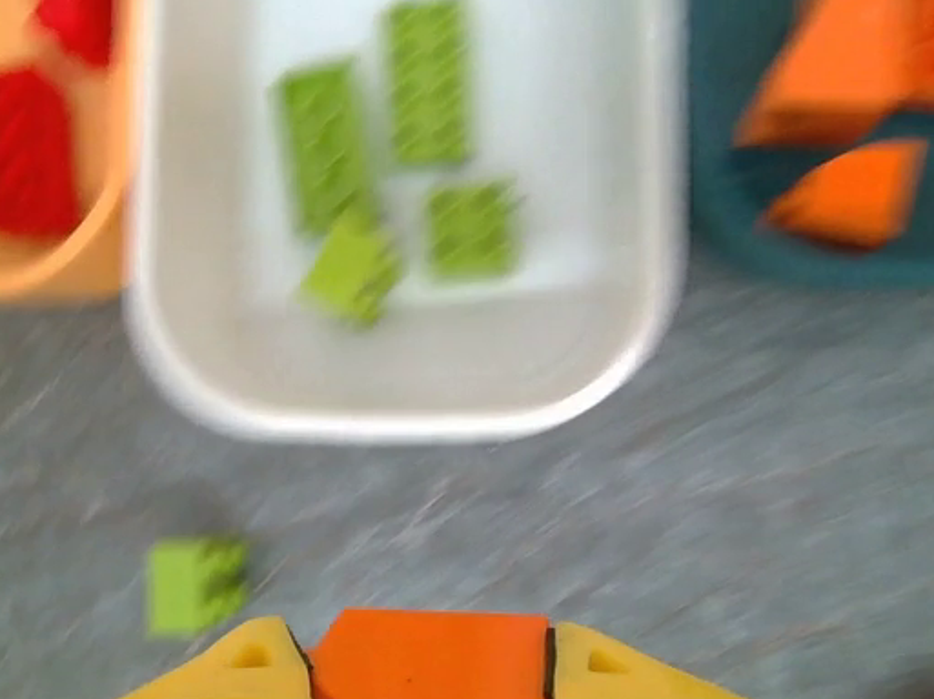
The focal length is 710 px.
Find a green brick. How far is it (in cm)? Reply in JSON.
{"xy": [428, 59], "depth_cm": 26.8}
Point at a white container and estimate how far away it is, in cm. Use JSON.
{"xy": [579, 46], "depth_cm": 27.1}
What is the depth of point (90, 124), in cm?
29.5
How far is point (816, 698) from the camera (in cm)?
24.8
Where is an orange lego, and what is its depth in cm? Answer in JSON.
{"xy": [428, 698], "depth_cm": 7.0}
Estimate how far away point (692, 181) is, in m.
0.20
